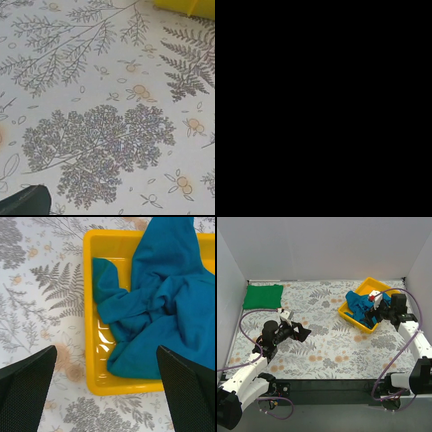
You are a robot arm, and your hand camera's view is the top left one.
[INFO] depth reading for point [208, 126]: 36 cm
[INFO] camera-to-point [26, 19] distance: 38 cm
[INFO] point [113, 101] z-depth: 35 cm
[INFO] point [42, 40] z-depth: 37 cm
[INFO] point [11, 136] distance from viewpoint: 32 cm
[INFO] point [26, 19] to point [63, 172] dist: 15 cm
